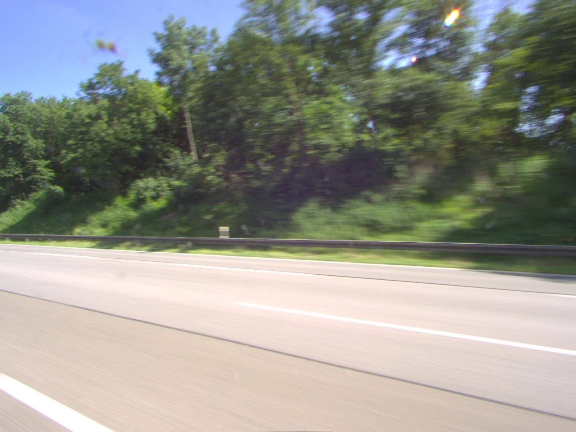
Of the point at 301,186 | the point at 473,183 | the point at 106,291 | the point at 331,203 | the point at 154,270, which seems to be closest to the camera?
the point at 106,291

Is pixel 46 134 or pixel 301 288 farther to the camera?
pixel 46 134

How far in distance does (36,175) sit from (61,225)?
809 inches

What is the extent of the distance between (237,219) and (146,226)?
9.49 meters

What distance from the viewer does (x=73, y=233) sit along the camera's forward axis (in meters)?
32.1

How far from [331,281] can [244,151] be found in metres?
20.4

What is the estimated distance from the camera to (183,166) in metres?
34.1

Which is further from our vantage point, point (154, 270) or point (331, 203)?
point (331, 203)

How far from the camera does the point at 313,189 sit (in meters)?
23.0

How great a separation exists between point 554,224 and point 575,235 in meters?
1.24

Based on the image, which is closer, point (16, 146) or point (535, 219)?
point (535, 219)

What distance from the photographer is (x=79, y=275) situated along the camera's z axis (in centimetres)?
1050

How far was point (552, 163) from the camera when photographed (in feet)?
55.0

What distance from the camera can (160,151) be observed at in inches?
1567

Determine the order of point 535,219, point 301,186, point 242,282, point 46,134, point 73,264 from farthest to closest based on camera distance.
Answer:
point 46,134
point 301,186
point 535,219
point 73,264
point 242,282

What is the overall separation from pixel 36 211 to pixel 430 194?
1749 inches

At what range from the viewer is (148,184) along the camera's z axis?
104 feet

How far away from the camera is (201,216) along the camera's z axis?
2577cm

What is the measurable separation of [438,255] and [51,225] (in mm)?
37151

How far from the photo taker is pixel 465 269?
1151 centimetres

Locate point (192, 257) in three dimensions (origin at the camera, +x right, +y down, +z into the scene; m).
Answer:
(-4.33, 1.81, 16.10)

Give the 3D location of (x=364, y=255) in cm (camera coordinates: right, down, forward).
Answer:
(370, 183, 1678)

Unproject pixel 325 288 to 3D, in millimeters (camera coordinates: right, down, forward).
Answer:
(879, 1613, 8081)
